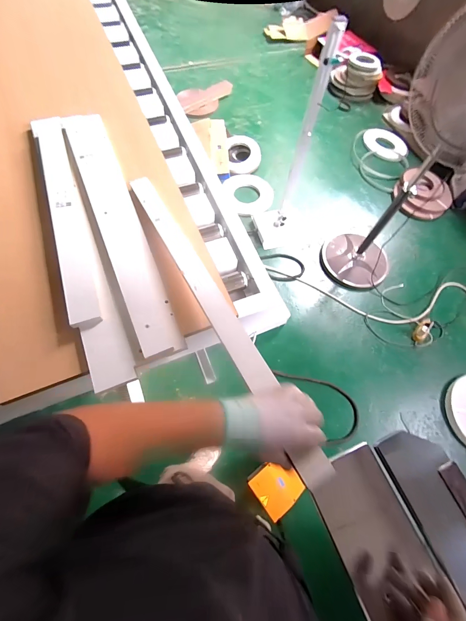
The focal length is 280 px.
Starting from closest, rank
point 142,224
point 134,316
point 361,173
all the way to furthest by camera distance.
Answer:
point 134,316 → point 142,224 → point 361,173

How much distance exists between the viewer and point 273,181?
2125 mm

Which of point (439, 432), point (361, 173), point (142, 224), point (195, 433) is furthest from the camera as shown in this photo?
point (361, 173)

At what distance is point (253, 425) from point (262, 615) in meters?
0.179

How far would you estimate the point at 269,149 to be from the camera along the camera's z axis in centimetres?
224.1

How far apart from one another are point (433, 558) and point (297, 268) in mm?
1520

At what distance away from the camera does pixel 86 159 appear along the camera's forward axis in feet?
2.529

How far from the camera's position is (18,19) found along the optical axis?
1081 millimetres

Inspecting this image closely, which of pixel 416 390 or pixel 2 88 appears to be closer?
pixel 2 88

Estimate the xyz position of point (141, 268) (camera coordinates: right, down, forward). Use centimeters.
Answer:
(-20.9, -9.6, 64.7)

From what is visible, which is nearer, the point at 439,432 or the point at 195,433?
the point at 195,433

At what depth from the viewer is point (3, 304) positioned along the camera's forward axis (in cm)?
60.9

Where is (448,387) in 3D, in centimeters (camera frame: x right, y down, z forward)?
(116.1, 41.7, 152.7)

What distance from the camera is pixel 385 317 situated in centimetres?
174.3

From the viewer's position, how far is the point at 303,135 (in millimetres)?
1348

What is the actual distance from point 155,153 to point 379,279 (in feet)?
4.846

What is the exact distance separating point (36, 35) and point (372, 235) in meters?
1.763

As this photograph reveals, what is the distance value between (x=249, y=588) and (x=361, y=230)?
205.4cm

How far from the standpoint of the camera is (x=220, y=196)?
6.426ft

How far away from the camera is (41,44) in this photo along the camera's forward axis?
3.427 feet

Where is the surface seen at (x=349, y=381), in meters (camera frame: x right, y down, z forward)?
(0.655, 0.396, 1.590)

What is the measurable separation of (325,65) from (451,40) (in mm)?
394

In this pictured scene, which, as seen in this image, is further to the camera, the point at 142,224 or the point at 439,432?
the point at 439,432
